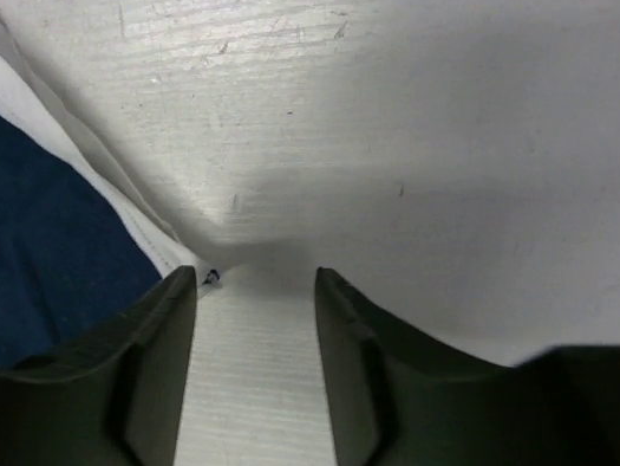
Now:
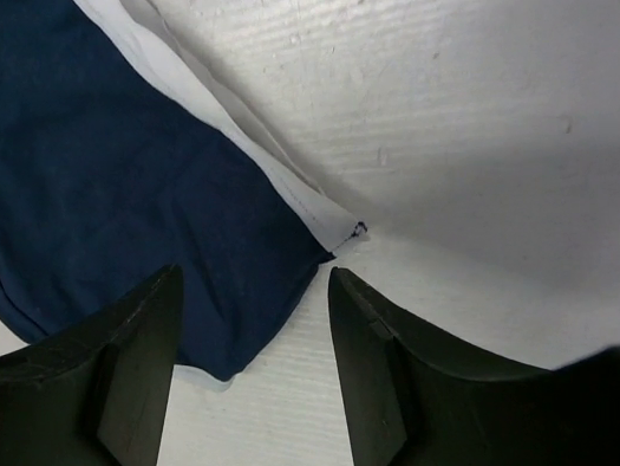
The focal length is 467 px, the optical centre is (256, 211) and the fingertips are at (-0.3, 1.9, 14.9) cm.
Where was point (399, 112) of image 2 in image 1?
[255, 163]
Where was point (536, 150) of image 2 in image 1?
[375, 209]
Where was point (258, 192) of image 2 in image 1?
[109, 232]
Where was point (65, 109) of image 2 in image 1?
out of view
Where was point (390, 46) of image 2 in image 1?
[248, 99]
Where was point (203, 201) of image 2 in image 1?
[49, 238]
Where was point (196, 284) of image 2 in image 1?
[39, 327]
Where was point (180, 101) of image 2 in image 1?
[25, 129]
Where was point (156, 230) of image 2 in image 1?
out of view
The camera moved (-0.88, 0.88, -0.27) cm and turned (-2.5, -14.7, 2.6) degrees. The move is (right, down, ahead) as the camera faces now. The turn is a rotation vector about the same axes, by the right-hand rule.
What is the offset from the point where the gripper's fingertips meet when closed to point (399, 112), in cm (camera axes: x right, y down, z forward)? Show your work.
Same point in image 1: (255, 163)
Lens distortion: small
Without the rotation = (255, 163) rotated by (2.5, 14.7, -2.6) degrees = (375, 138)
Shift in y = 138 - 112 = 26 px
Pixels from centre = 138 - 211 = -73 px
Depth = (focal length · move down - pixels from centre · move ahead) / shift = (467 · 0.88 - (-73) · (-0.27)) / 26 = (410.96 - 19.71) / 26 = 391.25 / 26 = 15.0 cm
Right of the camera = (x - centre x) · depth / focal length = (399 - 256) · 15.0 / 467 = 4.6 cm
Down from the camera = (y - centre y) · depth / focal length = (112 - 211) · 15.0 / 467 = -3.2 cm
From the fingertips = (right, down, depth) - fingertips = (4.6, -3.2, 15.0) - (-0.3, 1.9, 14.9) = (4.9, -5.1, 0.1) cm
Would the fingertips close on that exact spot? no
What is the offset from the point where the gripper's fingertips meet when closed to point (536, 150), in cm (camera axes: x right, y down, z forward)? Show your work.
Same point in image 1: (375, 209)
Lens distortion: small
Without the rotation = (375, 209) rotated by (2.5, 14.7, -2.6) degrees = (514, 178)
Shift in y = 178 - 150 = 28 px
Pixels from centre = 178 - 211 = -33 px
Depth = (focal length · move down - pixels from centre · move ahead) / shift = (467 · 0.88 - (-33) · (-0.27)) / 28 = (410.96 - 8.91) / 28 = 402.05 / 28 = 14.4 cm
Right of the camera ≈ 8.8 cm
Down from the camera ≈ -1.9 cm
From the fingertips = (right, down, depth) - fingertips = (8.8, -1.9, 14.4) - (-0.3, 1.9, 14.9) = (9.1, -3.8, -0.5) cm
Would the fingertips close on that exact spot? no
